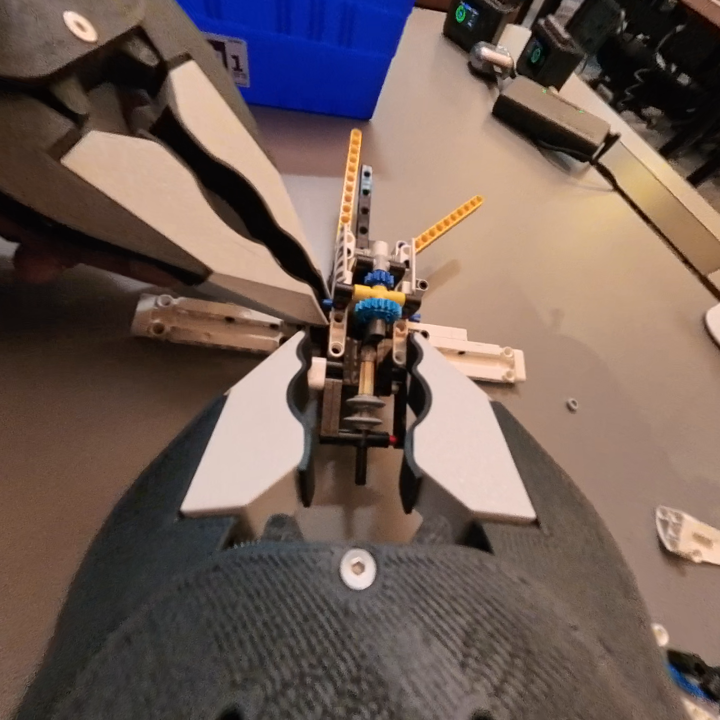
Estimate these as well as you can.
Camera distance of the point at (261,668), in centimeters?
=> About 4.0 centimeters.
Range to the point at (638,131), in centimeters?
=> It's 239.6 centimeters away.
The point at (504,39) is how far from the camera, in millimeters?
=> 488 millimeters or so.
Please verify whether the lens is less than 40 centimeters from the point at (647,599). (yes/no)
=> Yes.
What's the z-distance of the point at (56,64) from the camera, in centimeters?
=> It's 7.1 centimeters away.
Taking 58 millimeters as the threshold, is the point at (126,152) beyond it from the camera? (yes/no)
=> Yes.
